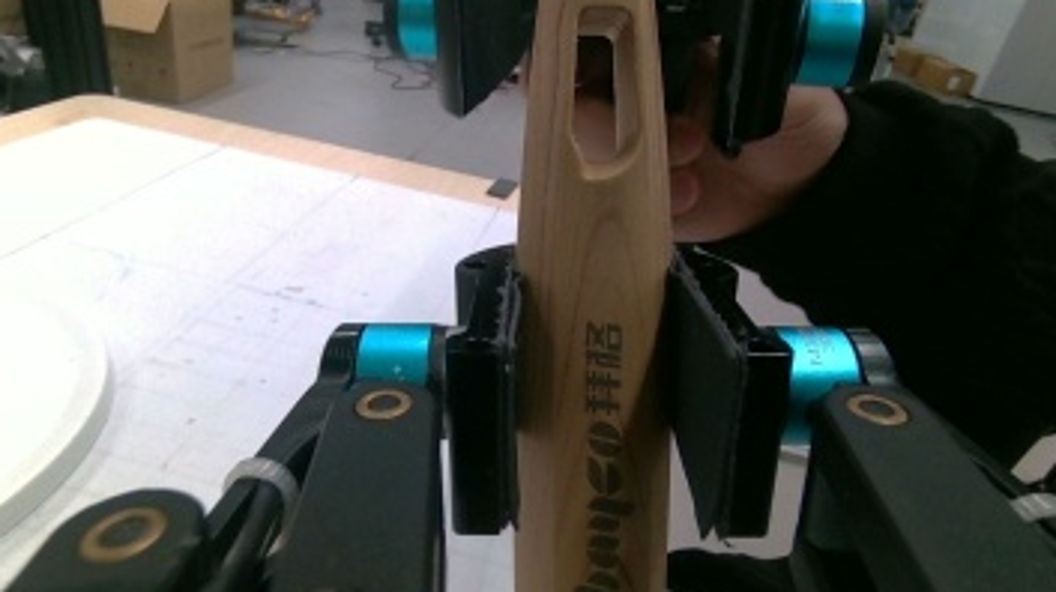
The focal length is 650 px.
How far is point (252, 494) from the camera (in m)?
0.063
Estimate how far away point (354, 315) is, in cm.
39.0
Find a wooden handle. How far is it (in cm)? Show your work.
Pixel: (593, 216)
Edges: (527, 298), (661, 299)
Apparent span = sqrt((661 - 527)^2 + (299 - 298)^2) = 134 px
Real span ≈ 1.8 cm
Distance from the camera = focal length * real span / apparent span = 650 * 1.8 / 134 = 8.7 cm
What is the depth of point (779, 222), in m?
0.260
